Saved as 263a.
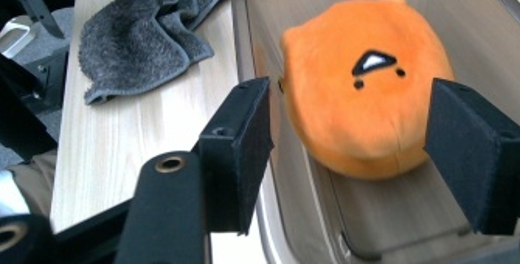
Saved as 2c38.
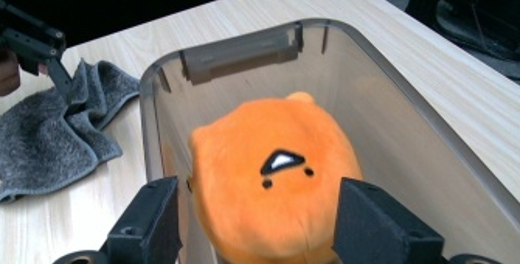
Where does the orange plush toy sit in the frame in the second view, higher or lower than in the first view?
Lower
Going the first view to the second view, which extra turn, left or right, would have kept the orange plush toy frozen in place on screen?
Left
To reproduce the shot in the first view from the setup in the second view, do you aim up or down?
Down
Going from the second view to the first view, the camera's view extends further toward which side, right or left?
Left
